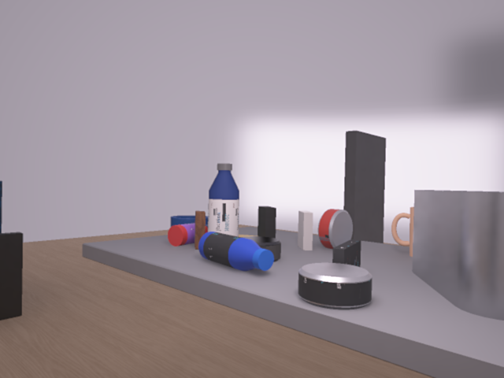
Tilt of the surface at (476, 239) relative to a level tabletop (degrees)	90
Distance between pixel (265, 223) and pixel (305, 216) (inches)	3.3
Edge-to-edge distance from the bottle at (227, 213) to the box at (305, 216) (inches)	5.3
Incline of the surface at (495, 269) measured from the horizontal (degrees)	90
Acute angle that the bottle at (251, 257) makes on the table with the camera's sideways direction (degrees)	52
